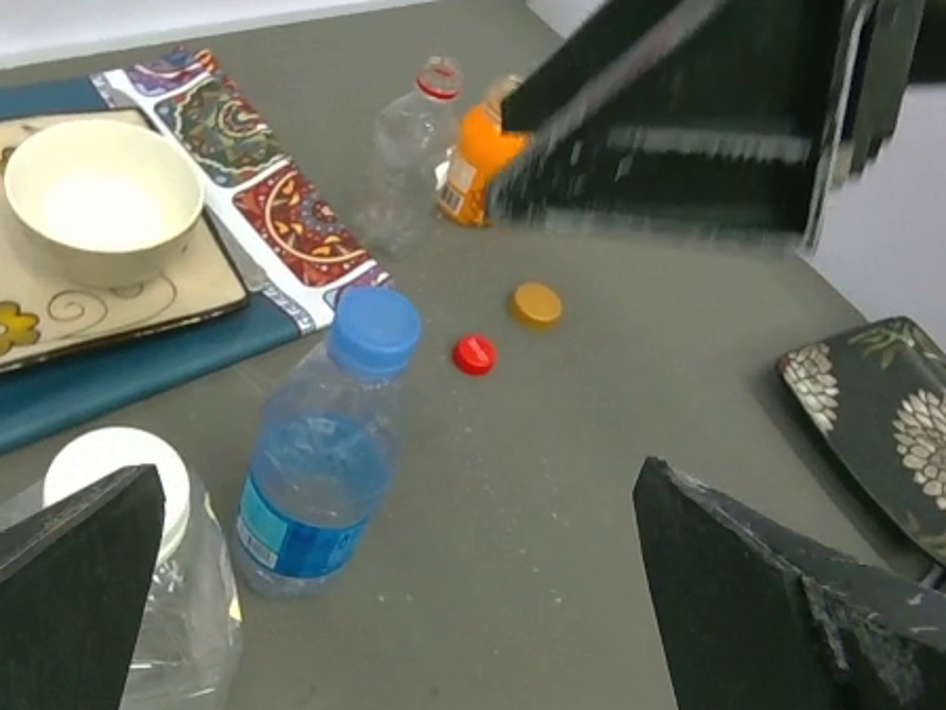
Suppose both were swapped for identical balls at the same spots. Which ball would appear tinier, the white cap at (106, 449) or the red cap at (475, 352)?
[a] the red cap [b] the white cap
[a] the red cap
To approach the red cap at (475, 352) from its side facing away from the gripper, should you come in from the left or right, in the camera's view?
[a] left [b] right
[b] right
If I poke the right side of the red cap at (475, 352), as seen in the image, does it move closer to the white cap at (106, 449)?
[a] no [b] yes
[b] yes
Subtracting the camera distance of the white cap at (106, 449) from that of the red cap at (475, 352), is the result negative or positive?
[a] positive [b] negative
[a] positive
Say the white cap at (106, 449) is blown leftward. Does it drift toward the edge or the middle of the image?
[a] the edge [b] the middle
[a] the edge
